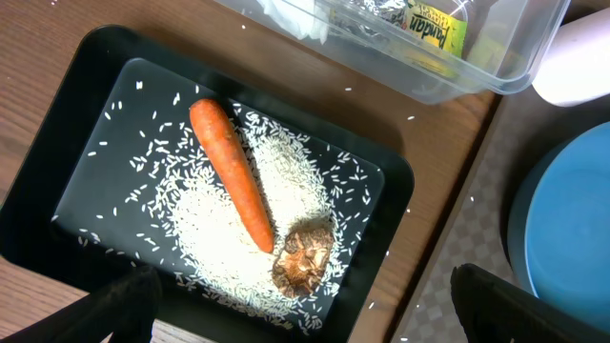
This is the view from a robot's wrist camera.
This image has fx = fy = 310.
Are my finger tips less than 100 millimeters off from the black tray at x=119, y=58? Answer yes or no.
=> No.
Hey, is the hand aimed at the white napkin at x=306, y=24 to within about 30 millimeters? Answer yes or no.
=> No.
the depth at the white napkin at x=306, y=24?
=> 232 millimeters.
